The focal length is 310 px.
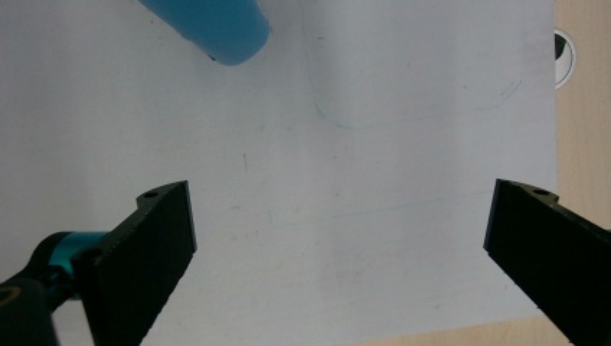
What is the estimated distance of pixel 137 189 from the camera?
10.34 inches

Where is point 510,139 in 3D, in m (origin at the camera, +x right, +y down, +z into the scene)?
(0.176, -0.029, 0.267)

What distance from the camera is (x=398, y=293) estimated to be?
0.282 meters

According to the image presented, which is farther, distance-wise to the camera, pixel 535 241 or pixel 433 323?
pixel 433 323

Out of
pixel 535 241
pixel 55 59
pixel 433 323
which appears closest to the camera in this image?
pixel 535 241

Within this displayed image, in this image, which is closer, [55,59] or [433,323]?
[55,59]

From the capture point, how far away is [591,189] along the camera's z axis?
11.52 inches

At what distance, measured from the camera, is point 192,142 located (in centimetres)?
25.9

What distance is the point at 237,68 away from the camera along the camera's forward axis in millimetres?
252

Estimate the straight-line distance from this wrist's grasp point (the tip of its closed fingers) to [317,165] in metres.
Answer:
0.153

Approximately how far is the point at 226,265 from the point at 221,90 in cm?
15.0

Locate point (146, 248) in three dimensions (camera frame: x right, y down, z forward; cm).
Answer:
(-3.7, 1.8, 7.3)

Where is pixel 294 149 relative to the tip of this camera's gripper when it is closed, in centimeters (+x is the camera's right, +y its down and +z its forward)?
(-1.7, -2.6, 15.0)

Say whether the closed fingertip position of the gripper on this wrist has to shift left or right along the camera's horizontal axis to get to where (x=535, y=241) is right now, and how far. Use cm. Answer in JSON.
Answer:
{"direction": "right", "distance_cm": 5.0}

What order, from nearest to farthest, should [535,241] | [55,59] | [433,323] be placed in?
[535,241] → [55,59] → [433,323]

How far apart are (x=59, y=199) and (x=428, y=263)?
1.059ft

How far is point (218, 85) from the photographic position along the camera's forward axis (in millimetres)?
253

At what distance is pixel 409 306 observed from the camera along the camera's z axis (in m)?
0.284

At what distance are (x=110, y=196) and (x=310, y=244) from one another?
0.573ft

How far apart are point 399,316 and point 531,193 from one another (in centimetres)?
24.1

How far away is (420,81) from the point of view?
0.258 m

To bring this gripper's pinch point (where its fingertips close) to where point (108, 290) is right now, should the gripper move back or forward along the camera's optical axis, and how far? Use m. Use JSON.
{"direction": "back", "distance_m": 0.052}

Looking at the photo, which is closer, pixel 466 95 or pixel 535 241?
pixel 535 241

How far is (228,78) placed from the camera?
25.3cm

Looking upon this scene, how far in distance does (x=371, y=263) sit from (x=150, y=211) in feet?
0.767

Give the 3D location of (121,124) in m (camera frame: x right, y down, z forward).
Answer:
(-0.150, -0.039, 0.255)
